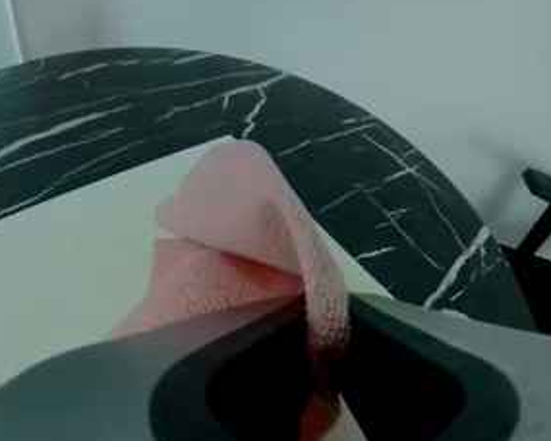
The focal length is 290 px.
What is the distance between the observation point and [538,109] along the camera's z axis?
45.3 centimetres

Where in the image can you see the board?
(20, 296)

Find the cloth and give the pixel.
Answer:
(229, 229)

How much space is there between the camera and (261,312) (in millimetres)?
100

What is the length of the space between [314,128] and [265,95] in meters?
0.095

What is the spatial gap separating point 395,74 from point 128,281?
2.097ft

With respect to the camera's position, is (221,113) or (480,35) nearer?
(221,113)

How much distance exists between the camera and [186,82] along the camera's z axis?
38.0cm

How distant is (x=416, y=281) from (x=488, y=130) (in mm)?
554

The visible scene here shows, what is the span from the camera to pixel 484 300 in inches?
8.39

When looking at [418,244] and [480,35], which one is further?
[480,35]

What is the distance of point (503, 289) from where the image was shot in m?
0.219

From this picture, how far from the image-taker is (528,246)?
58.2cm

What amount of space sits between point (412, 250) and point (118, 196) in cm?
22.8

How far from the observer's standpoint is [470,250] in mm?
245

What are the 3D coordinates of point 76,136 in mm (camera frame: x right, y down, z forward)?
(-220, -80, 289)

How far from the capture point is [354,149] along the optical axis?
32.4 cm

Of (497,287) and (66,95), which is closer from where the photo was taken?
(497,287)

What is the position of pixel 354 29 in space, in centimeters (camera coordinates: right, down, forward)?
(16.5, -41.3, 52.9)
